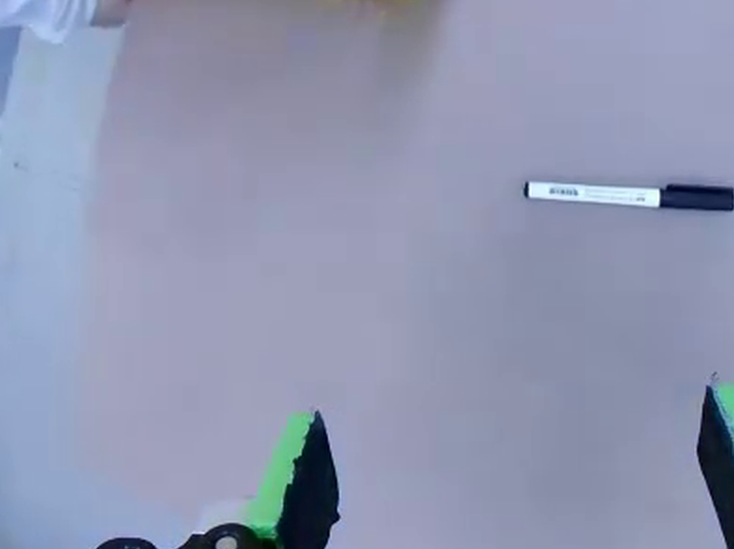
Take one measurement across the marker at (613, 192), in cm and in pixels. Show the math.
Real size ≈ 13.6 cm
Endpoints: (524, 188), (732, 199)
Size in pixels = √((732 − 524)² + (199 − 188)²) = 208 px
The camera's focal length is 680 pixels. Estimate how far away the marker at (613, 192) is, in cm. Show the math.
Depth = focal length × real size ÷ size in pixels = 680 × 13.6 ÷ 208 = 44.5 cm
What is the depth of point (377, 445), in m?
0.470
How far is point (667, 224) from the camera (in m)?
0.427
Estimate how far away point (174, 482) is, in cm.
50.2
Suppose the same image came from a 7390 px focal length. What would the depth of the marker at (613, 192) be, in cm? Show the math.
Depth = focal length × real size ÷ size in pixels = 7390 × 13.6 ÷ 208 = 483.2 cm
